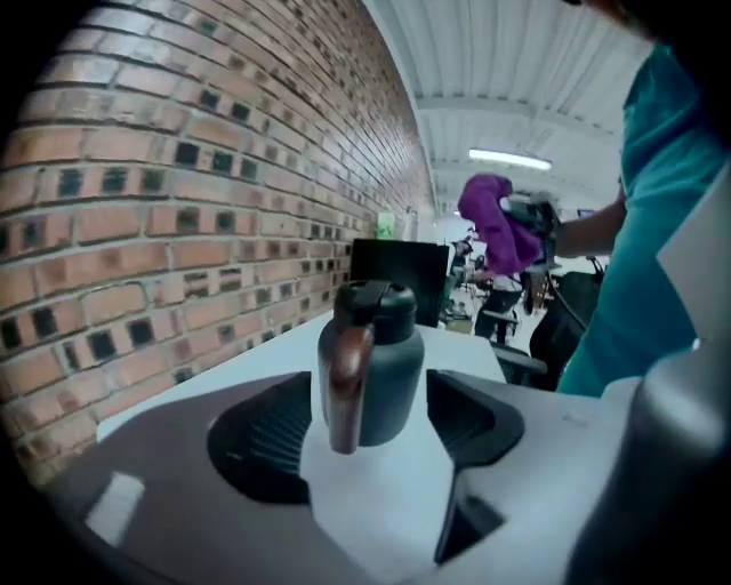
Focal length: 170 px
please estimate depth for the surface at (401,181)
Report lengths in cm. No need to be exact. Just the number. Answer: 124
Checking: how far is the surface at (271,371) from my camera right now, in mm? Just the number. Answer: 325
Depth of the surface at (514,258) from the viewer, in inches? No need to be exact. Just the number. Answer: 7
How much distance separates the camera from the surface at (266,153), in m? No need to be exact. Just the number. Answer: 0.30
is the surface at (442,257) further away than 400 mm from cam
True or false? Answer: True.
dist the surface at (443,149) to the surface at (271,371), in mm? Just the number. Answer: 3648
